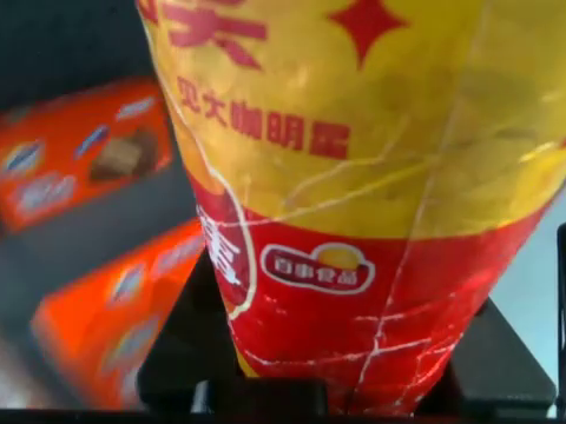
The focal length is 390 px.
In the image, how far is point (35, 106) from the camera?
377mm

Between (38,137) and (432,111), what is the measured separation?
0.41 metres

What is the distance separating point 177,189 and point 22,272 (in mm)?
179

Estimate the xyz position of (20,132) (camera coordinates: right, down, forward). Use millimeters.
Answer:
(-235, -71, 355)

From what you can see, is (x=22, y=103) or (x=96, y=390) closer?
(x=96, y=390)

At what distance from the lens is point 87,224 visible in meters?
0.42

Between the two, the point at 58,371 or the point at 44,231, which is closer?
the point at 58,371

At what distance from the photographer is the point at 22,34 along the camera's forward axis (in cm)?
34.6

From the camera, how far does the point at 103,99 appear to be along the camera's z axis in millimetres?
400

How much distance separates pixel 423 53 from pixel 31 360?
14.22 inches

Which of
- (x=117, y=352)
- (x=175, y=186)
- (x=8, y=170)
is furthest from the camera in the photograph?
(x=175, y=186)

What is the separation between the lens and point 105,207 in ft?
1.44

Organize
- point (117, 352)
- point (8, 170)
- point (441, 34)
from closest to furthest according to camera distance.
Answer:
point (441, 34) → point (117, 352) → point (8, 170)

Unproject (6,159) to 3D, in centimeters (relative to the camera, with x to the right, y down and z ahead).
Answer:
(-24.4, -4.7, 35.0)

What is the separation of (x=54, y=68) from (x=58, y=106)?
0.04 meters

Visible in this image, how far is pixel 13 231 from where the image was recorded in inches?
15.32

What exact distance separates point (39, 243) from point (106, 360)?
0.660ft

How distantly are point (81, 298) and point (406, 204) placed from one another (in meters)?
0.23

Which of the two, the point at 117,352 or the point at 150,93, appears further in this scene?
the point at 150,93

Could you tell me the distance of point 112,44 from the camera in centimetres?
40.6

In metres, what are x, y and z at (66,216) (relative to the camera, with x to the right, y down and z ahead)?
(-0.230, 0.004, 0.421)

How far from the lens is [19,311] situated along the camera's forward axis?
1.098 ft

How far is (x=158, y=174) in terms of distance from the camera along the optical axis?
1.607ft
